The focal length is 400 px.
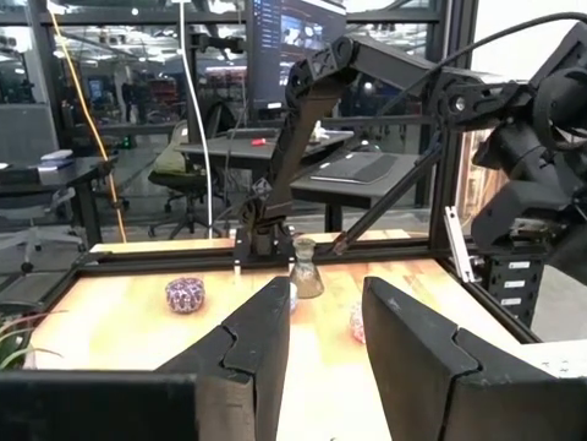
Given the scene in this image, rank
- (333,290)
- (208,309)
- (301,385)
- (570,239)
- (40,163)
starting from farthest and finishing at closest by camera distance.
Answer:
1. (40,163)
2. (333,290)
3. (208,309)
4. (301,385)
5. (570,239)

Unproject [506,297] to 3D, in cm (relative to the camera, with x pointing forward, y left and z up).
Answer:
(87.1, -47.0, -16.9)

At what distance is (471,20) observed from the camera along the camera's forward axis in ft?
2.248

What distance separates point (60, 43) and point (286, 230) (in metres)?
3.167

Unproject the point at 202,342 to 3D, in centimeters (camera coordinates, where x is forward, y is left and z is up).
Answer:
(6.7, 1.6, -2.1)

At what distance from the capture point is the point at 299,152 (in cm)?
66.3

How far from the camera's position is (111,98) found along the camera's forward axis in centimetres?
330.2

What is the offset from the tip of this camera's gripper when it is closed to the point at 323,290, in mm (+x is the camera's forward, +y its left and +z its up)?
(605, -45, -107)

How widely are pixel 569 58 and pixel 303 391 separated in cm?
44.2

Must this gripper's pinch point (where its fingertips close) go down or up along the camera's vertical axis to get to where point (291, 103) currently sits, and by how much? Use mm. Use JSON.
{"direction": "up", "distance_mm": 198}

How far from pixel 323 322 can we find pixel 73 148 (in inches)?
128.10

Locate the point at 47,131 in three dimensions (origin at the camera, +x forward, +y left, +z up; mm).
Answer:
(2902, 1832, 658)

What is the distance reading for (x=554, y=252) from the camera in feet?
1.061

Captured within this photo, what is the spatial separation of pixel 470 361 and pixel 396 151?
149.27 inches

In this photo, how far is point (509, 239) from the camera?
0.315 m

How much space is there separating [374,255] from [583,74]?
53.9 cm

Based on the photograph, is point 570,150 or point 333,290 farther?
point 333,290

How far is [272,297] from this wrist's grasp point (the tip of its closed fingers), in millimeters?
25

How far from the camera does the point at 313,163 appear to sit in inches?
54.28

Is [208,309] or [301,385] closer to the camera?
[301,385]

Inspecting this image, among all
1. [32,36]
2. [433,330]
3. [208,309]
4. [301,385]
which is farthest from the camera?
[32,36]

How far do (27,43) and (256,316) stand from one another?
3.920 metres

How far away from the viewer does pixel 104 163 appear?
227.7cm

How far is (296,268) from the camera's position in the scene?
701 millimetres

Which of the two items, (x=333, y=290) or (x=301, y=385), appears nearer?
(x=301, y=385)

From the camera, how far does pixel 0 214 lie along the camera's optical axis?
3.070 meters

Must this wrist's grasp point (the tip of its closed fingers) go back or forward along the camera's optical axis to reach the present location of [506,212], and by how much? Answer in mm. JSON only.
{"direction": "forward", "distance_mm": 189}
